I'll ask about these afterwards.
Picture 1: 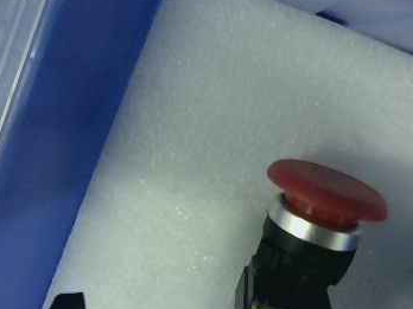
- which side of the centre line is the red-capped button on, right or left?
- right
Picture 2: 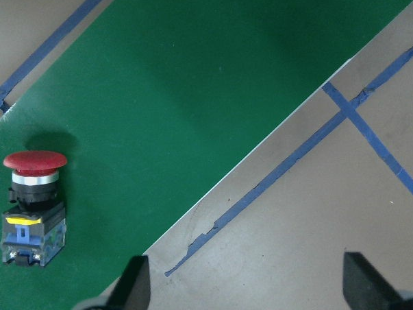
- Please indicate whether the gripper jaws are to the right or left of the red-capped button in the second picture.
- right
